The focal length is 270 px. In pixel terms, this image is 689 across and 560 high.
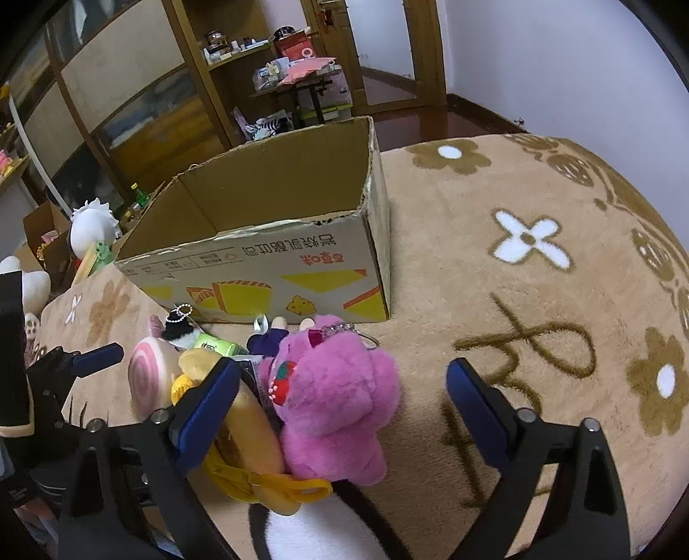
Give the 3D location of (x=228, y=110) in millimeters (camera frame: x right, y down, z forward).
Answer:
(-542, -825, 969)

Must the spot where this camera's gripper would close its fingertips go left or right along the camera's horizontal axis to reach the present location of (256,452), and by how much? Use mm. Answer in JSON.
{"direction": "left", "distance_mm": 42}

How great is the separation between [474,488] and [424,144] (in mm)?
418

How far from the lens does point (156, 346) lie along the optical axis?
152mm

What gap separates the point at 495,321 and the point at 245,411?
0.183m

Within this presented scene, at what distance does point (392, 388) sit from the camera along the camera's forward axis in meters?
0.115

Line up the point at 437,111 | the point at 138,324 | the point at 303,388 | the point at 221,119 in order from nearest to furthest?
the point at 303,388 → the point at 138,324 → the point at 221,119 → the point at 437,111

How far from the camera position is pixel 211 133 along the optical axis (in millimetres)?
1036

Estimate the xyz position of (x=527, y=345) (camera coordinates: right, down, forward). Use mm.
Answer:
(141, 46, 166)

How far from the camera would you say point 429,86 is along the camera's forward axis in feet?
4.939

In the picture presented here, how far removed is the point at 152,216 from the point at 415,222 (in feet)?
0.940

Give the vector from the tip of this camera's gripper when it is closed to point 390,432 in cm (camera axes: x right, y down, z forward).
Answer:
(3.1, 6.3, 3.0)

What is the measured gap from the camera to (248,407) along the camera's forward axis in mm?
115

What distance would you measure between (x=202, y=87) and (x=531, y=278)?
51.27 inches

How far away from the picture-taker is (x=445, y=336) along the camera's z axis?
0.616 ft

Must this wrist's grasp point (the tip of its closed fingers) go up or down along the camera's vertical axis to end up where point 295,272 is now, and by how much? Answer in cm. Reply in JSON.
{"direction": "up", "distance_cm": 4.5}

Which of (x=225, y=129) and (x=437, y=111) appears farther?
(x=437, y=111)

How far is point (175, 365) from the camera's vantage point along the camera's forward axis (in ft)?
0.483

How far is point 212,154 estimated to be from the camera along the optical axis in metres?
1.126

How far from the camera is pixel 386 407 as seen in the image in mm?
114

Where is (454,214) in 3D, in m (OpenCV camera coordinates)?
(0.116, -0.075, 0.256)

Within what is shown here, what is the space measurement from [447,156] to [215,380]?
37.2 centimetres

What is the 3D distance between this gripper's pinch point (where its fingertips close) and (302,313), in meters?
0.086

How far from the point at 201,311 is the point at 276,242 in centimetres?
14.2

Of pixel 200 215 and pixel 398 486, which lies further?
pixel 200 215

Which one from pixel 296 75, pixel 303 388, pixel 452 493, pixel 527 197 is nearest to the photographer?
pixel 303 388

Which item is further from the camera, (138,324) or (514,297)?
(138,324)
